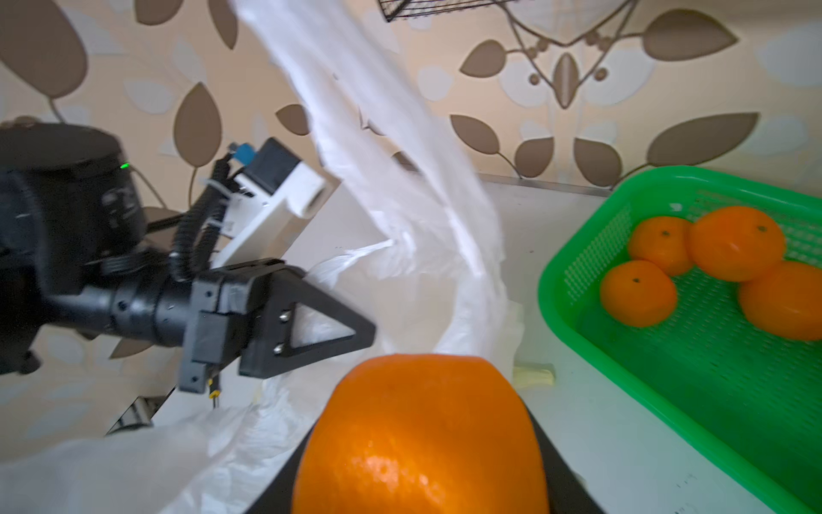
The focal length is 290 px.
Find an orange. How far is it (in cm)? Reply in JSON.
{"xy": [424, 441], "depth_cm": 5.9}
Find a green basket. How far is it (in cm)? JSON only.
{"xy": [726, 381], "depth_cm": 30.3}
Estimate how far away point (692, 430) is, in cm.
23.5
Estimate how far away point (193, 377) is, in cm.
17.4
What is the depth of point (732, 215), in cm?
30.3
